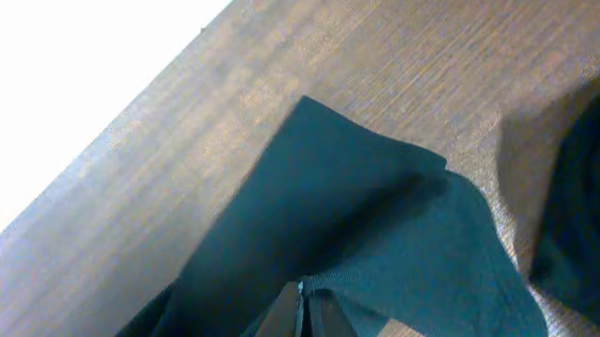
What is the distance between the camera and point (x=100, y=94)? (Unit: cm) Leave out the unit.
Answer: 34.3
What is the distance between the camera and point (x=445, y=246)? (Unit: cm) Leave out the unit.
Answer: 20.5
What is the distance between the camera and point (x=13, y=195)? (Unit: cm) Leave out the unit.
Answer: 35.2
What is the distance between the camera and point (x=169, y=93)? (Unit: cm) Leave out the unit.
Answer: 34.9
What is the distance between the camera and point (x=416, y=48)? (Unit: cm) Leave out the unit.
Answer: 26.7
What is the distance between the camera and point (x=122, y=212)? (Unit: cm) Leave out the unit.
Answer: 31.3
